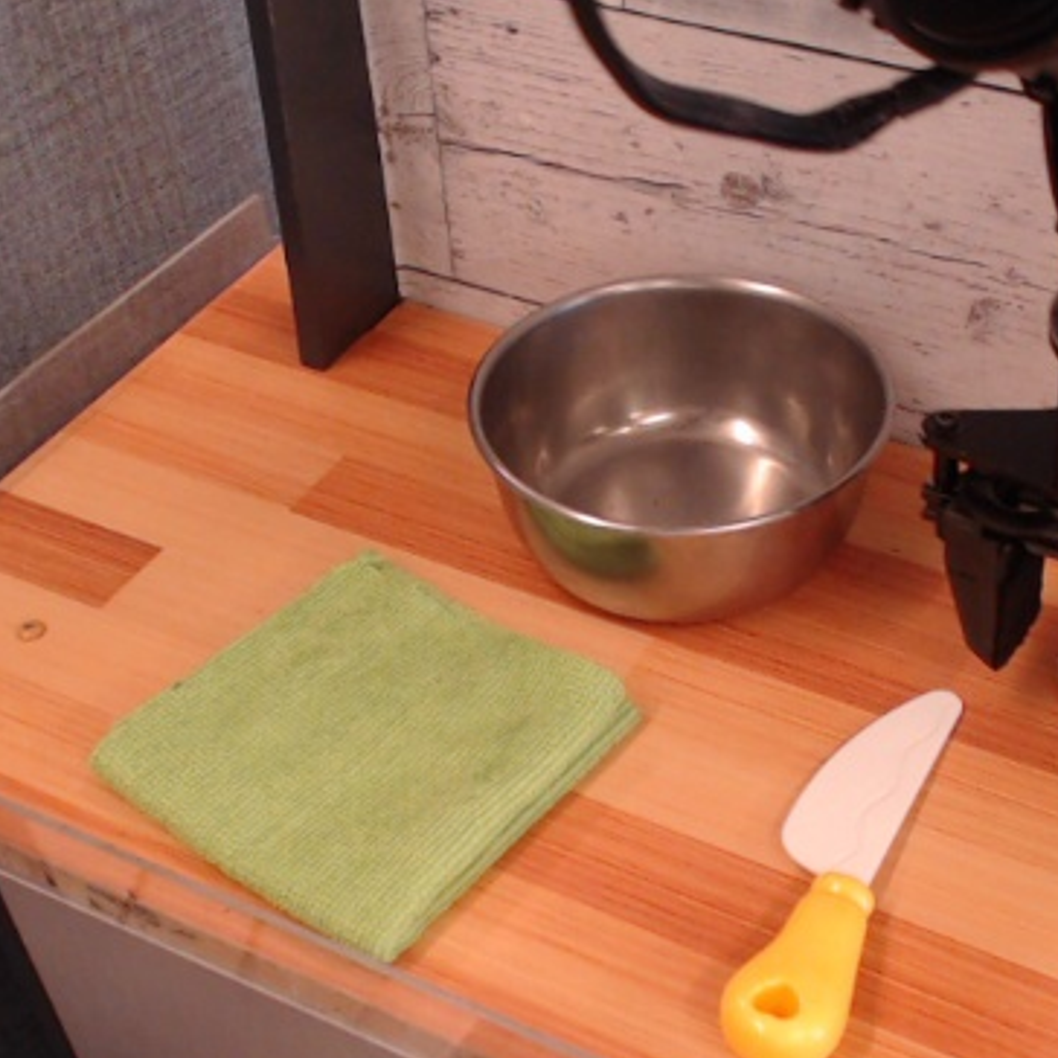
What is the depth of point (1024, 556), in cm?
44.5
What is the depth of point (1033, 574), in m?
0.455
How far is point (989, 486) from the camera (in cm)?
42.3
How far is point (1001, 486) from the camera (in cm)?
42.2
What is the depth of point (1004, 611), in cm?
44.4
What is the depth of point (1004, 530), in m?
0.422
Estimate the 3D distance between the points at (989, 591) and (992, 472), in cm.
3.3
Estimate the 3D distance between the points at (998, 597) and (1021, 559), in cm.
1.6
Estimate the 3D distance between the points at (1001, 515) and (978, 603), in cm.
2.5
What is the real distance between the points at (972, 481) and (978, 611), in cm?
3.6
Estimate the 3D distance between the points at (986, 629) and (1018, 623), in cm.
1.7
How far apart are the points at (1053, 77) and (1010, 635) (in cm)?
18.3
